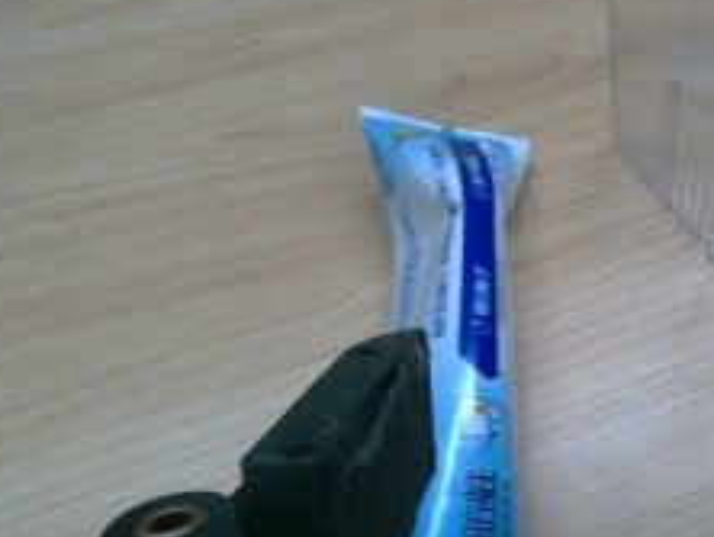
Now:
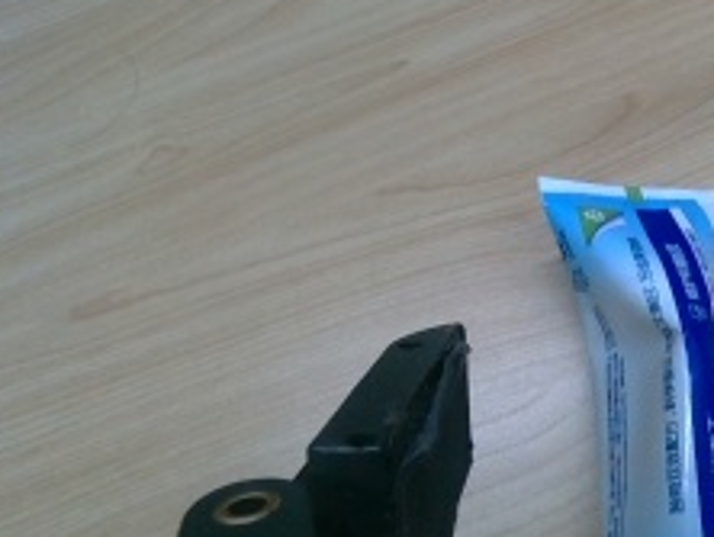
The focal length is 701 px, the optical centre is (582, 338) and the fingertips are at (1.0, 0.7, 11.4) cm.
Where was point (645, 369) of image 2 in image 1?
[433, 246]
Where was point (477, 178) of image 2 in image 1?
[316, 129]
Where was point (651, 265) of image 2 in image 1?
[445, 161]
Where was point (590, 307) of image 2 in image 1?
[397, 211]
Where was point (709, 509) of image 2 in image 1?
[467, 333]
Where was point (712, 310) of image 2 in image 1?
[495, 197]
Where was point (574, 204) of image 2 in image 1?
[389, 126]
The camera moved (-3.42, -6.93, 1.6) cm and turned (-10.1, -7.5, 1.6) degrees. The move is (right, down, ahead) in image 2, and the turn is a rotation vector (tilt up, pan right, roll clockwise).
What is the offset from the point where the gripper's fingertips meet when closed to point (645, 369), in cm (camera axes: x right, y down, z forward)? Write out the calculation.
Match in image 1: (433, 246)
Lens distortion: small
With the camera's turn undone = (433, 246) rotated by (10.1, 7.5, -1.6) degrees = (519, 122)
Parallax in y = 122 - 369 = -247 px
Pixels from centre = 122 - 338 = -216 px
Depth = (focal length * move down - pixels from centre * move ahead) / parallax = (701 * (-6.93) - (-216) * 1.6) / (-247) = (-4857.93 - (-345.6)) / (-247) = -4512.33 / (-247) = 18.3 cm
Right of the camera = (x - centre x) * depth / focal length = (645 - 582) * 18.3 / 701 = 1.6 cm
Down from the camera = (y - centre y) * depth / focal length = (369 - 338) * 18.3 / 701 = 0.8 cm
Offset = (right, down, depth) - fingertips = (1.6, 0.8, 18.3) - (1.0, 0.7, 11.4) = (0.6, 0.1, 6.9) cm
Between the fingers? no
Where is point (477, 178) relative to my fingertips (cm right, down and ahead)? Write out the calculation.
Match in image 1: (316, 129)
Lens distortion: small
With the camera's turn undone = (316, 129) rotated by (10.1, 7.5, -1.6) degrees = (395, 4)
Parallax in y = 4 - 178 = -174 px
Pixels from centre = 4 - 338 = -334 px
Depth = (focal length * move down - pixels from centre * move ahead) / parallax = (701 * (-6.93) - (-334) * 1.6) / (-174) = (-4857.93 - (-534.4)) / (-174) = -4323.53 / (-174) = 24.8 cm
Right of the camera = (x - centre x) * depth / focal length = (477 - 582) * 24.8 / 701 = -3.7 cm
Down from the camera = (y - centre y) * depth / focal length = (178 - 338) * 24.8 / 701 = -5.7 cm
Offset = (right, down, depth) - fingertips = (-3.7, -5.7, 24.8) - (1.0, 0.7, 11.4) = (-4.7, -6.4, 13.4) cm
Between the fingers? no
